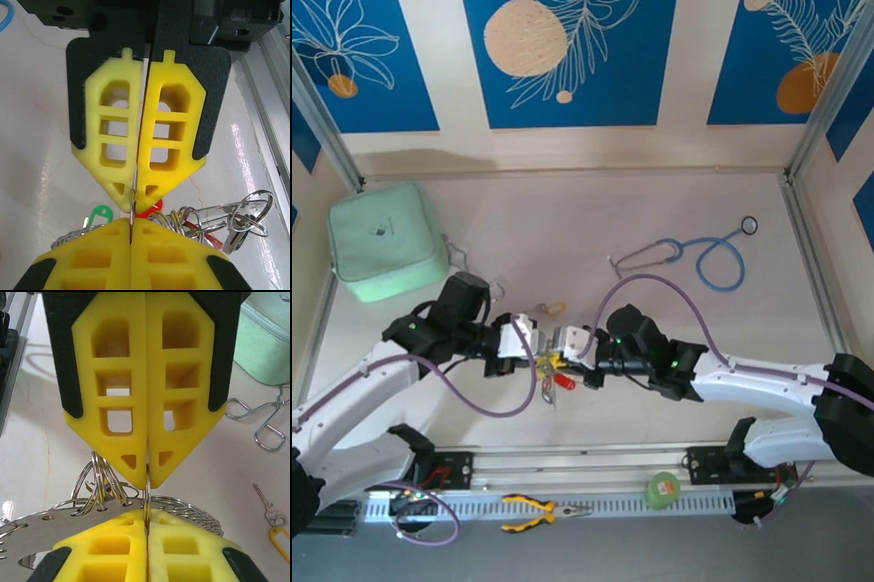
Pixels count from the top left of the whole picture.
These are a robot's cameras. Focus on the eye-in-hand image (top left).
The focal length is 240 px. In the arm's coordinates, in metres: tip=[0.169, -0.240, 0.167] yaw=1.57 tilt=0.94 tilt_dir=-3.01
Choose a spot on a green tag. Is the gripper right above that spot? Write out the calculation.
Green tag: pixel (98, 214)
Spot straight below the gripper: (160, 251)
Error right in the image ≈ -0.061 m
Error up in the image ≈ 0.037 m
Image right, in the arm's axes = (cos(yaw), sin(yaw)) = (cos(1.57), sin(1.57)) = (0.001, 1.000)
Image up, in the arm's axes = (-sin(yaw), cos(yaw)) = (-1.000, 0.001)
Move = error right × image right + error up × image up = -0.061 × (0.001, 1.000) + 0.037 × (-1.000, 0.001) = (-0.037, -0.061) m
Target = tip + move = (0.169, -0.240) + (-0.037, -0.061) = (0.132, -0.301) m
Length of the move = √((-0.037)² + (-0.061)²) = 0.071 m
Lined up (within 0.02 m)? 0.071 ≥ 0.02, so no
